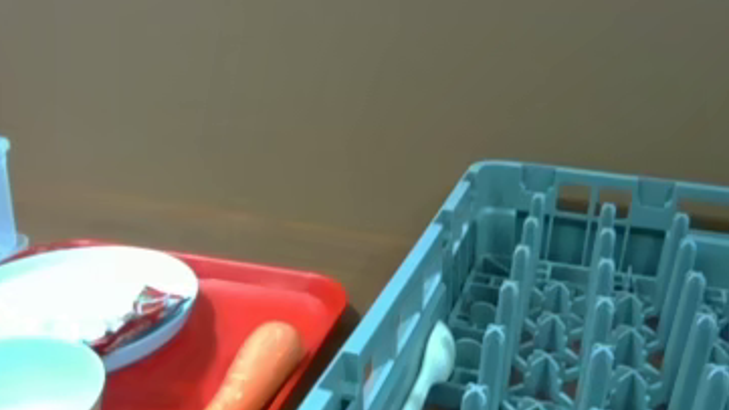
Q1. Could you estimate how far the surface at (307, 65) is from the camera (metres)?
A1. 0.637 m

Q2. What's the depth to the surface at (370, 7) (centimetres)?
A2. 59.8 cm

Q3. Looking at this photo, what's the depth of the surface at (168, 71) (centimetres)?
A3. 69.3 cm

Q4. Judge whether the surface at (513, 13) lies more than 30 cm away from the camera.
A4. yes

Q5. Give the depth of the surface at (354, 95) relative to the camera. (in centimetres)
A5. 63.1 cm

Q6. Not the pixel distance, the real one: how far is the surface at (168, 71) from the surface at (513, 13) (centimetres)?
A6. 35.4 cm

